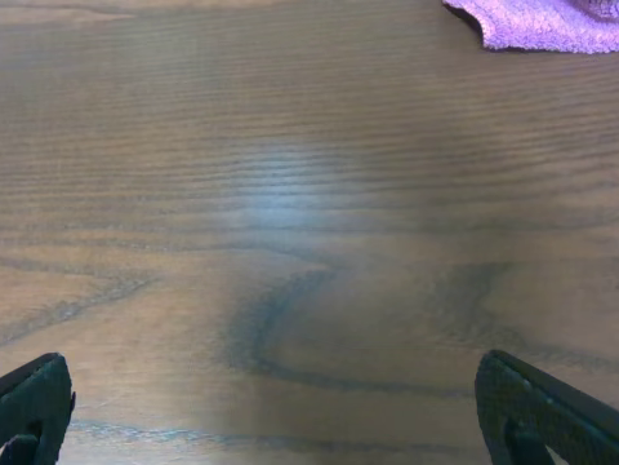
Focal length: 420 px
Prompt: How far sideways, vertically and forward or back is the cloth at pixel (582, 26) from the tool tip?
Response: Looks like 171 mm right, 79 mm up and 182 mm forward.

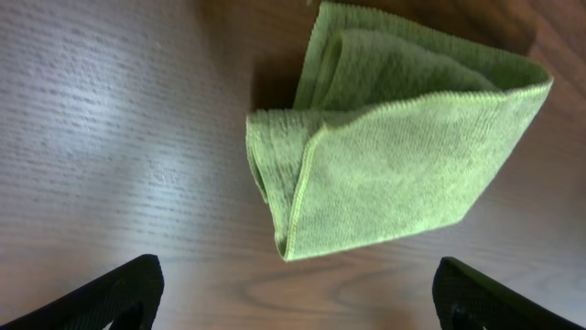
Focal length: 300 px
Prompt: How far sideways, vertically and forward or back is the cloth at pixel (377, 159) from the tool tip?
Response: Looks like 42 mm right, 9 mm up and 65 mm forward.

